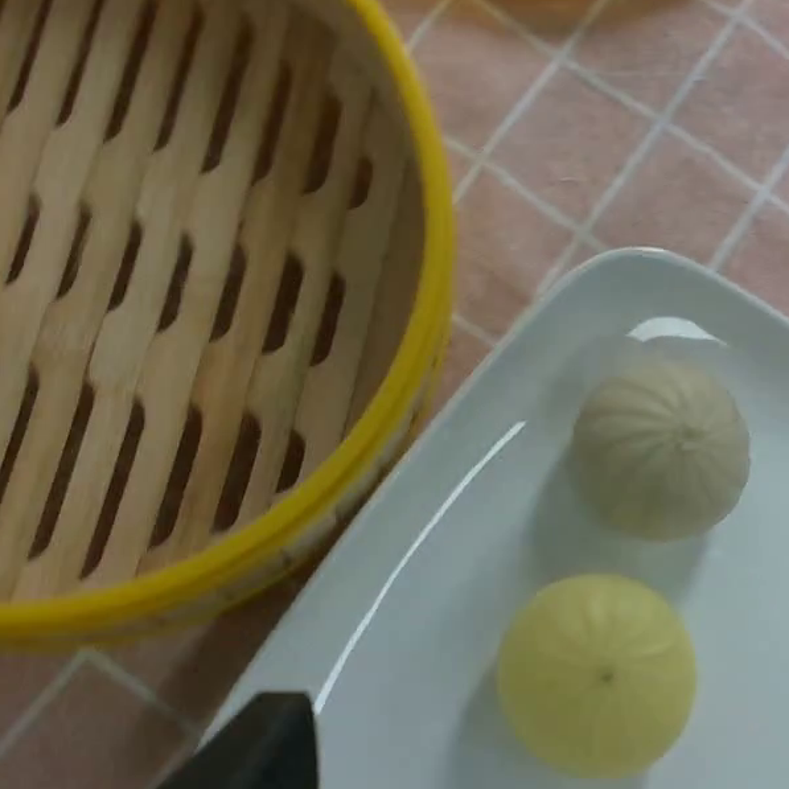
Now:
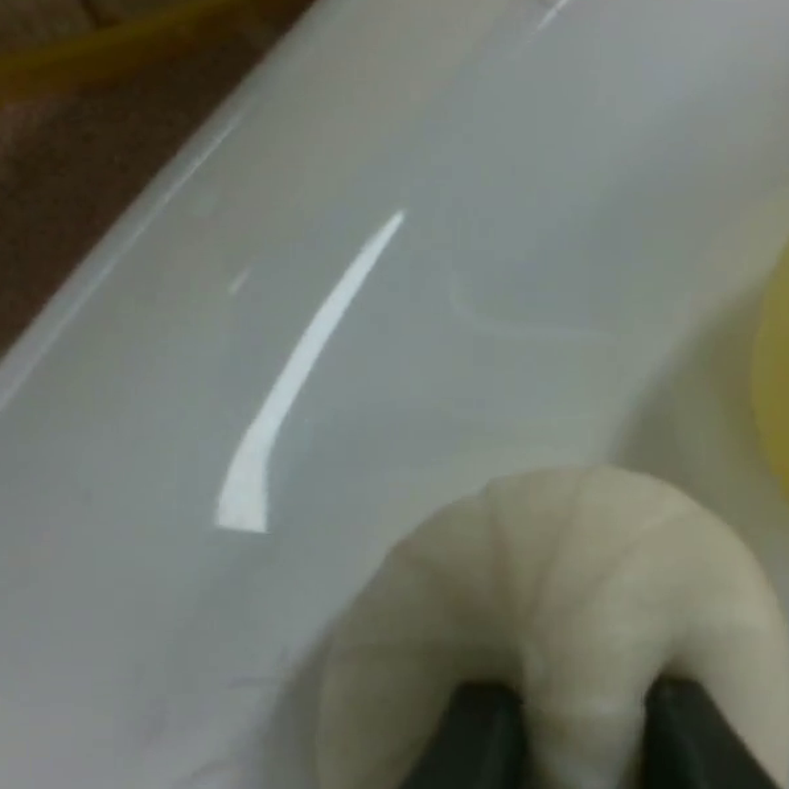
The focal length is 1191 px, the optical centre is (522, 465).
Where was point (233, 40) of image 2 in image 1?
[278, 587]
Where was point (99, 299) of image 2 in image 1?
[239, 700]
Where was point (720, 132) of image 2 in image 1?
[479, 590]
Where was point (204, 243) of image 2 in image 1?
[274, 673]
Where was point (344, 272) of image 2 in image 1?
[329, 673]
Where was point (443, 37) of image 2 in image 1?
[357, 579]
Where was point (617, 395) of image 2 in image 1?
[450, 705]
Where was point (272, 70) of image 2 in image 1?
[294, 605]
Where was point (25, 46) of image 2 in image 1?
[203, 609]
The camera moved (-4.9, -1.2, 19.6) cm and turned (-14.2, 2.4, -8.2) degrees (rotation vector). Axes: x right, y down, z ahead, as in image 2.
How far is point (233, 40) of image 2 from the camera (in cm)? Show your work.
Same point in image 1: (278, 587)
Lens distortion: small
Without the rotation = (278, 587) rotated by (14.2, -2.4, 8.2) degrees = (229, 250)
Parallax in y = 250 - 40 = 210 px
Pixels from centre = 250 - 465 = -215 px
Depth = (focal length * move down - pixels from centre * move ahead) / parallax = (1191 * (-1.2) - (-215) * 19.6) / 210 = (-1429.2 - (-4214)) / 210 = 2784.8 / 210 = 13.3 cm
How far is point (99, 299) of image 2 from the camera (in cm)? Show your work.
Same point in image 1: (239, 700)
Lens distortion: small
Without the rotation = (239, 700) rotated by (14.2, -2.4, 8.2) degrees = (180, 358)
Parallax in x = 180 - 99 = 81 px
Pixels from centre = 180 - 522 = -342 px
Depth = (focal length * move right - pixels from centre * move ahead) / parallax = (1191 * (-4.9) - (-342) * 19.6) / 81 = (-5835.9 - (-6703.2)) / 81 = 867.3 / 81 = 10.7 cm
